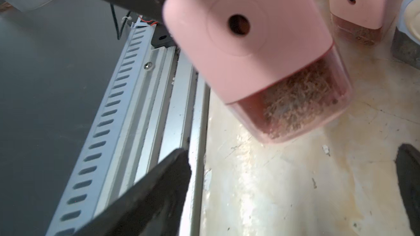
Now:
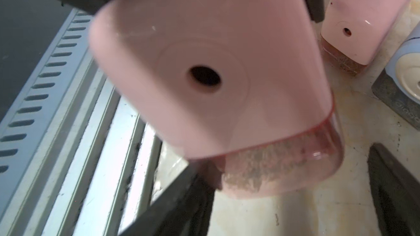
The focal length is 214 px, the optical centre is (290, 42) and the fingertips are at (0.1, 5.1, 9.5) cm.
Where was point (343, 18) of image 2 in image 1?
out of view
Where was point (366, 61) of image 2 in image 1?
[377, 24]
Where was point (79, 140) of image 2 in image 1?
[143, 140]
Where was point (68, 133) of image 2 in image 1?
[134, 136]
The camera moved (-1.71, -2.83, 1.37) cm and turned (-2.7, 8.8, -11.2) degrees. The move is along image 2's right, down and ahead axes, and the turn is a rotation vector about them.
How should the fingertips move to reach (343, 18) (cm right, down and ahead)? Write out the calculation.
Match in image 1: out of view, so can't triangulate
Estimated depth ≈ 18.3 cm
Right of the camera ≈ 4.5 cm
Down from the camera ≈ -1.8 cm
Offset = (right, down, depth) - fingertips = (4.5, -1.8, 18.3) - (0.1, 5.1, 9.5) = (4.4, -6.9, 8.8) cm
Between the fingers? no
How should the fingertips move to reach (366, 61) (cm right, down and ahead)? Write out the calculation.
Match in image 1: (377, 24)
Lens distortion: small, but non-square pixels can throw off triangulation
Estimated depth ≈ 19.6 cm
Right of the camera ≈ 6.9 cm
Down from the camera ≈ 1.6 cm
Offset = (right, down, depth) - fingertips = (6.9, 1.6, 19.6) - (0.1, 5.1, 9.5) = (6.8, -3.5, 10.1) cm
Between the fingers? no
